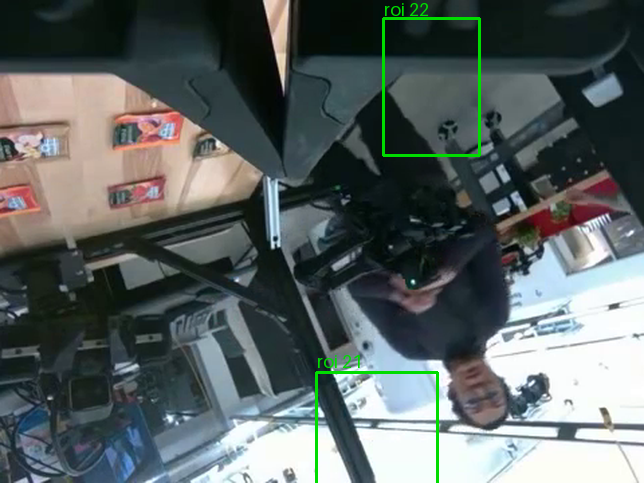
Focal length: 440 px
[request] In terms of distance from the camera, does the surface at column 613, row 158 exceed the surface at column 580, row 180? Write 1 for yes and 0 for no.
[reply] 0
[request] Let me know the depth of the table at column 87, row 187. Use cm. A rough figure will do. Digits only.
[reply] 54
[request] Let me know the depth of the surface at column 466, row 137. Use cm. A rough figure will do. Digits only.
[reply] 407
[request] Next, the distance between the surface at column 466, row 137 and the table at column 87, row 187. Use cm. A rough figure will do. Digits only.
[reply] 400
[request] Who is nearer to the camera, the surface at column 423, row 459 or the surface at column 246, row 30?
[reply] surface at column 246, row 30
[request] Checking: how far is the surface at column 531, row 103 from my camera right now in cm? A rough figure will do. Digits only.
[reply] 389
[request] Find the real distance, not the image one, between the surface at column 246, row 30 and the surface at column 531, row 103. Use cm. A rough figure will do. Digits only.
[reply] 445
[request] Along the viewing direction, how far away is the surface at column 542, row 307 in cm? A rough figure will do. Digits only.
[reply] 463
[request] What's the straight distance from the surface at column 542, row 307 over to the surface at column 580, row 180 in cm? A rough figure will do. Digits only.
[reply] 208
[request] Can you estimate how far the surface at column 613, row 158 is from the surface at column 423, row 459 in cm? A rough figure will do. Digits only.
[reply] 376
